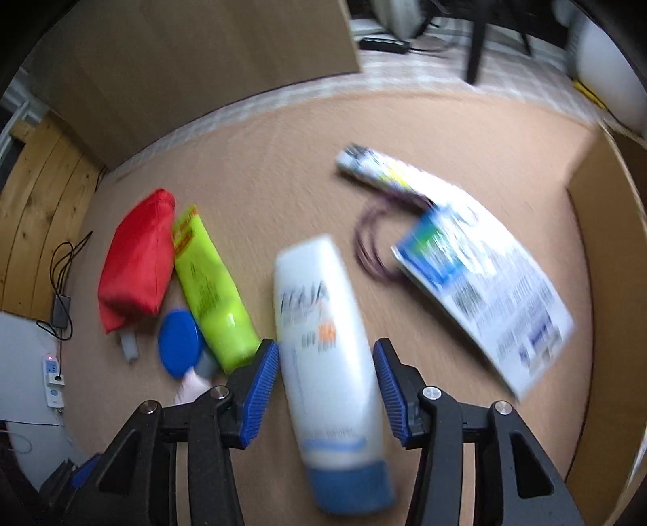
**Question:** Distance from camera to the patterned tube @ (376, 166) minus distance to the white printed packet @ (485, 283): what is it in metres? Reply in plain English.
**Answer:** 0.038 m.

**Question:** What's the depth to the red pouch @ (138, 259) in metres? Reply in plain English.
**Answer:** The depth is 0.144 m.

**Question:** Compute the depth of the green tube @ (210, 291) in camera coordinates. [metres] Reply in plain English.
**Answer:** The green tube @ (210, 291) sits about 0.146 m away.

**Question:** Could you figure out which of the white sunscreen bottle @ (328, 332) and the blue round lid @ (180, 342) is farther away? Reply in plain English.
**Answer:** It's the blue round lid.

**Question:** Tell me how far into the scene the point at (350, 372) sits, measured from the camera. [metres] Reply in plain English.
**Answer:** Roughly 0.098 m from the viewpoint.

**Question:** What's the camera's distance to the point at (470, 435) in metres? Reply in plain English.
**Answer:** The point at (470, 435) sits about 0.061 m away.

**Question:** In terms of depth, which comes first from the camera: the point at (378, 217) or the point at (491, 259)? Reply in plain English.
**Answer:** Closer: the point at (491, 259)

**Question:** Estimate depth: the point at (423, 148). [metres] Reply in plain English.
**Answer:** It's about 0.147 m away.

